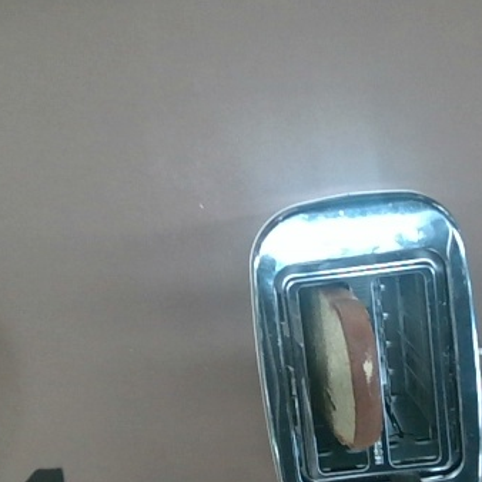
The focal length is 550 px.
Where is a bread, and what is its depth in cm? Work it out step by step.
Position in the image: (344, 347)
Opposite edges: (337, 285), (351, 449)
Span in pixels = √((351 - 337)² + (449 - 285)²) = 165 px
Actual span ≈ 10.9 cm
Depth = focal length × actual span / span in pixels = 550 × 10.9 / 165 = 36.3 cm
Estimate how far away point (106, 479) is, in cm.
60.1
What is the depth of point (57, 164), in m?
0.56
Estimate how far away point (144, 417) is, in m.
0.59
